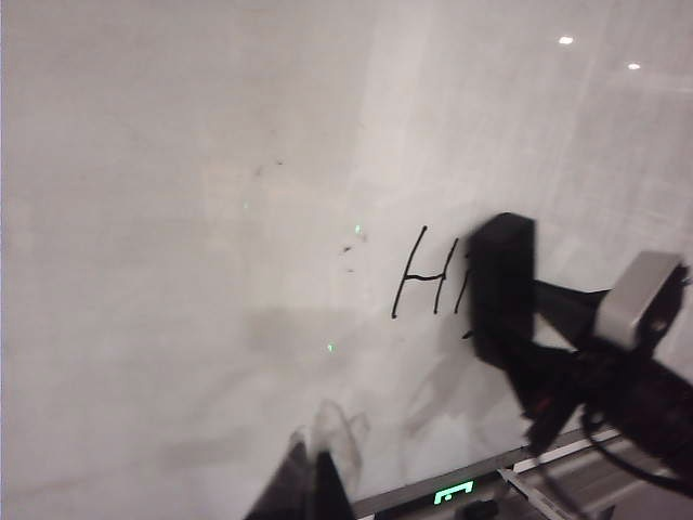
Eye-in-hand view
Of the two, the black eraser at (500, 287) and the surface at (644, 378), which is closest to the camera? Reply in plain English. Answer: Between the black eraser at (500, 287) and the surface at (644, 378), the one more in the foreground is the surface at (644, 378).
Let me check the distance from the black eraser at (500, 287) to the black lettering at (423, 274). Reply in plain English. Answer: Measured in 3D, the distance from the black eraser at (500, 287) to the black lettering at (423, 274) is 5.7cm.
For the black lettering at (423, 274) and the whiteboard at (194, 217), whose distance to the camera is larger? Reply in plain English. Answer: Between the black lettering at (423, 274) and the whiteboard at (194, 217), the one lying at greater depth is the black lettering.
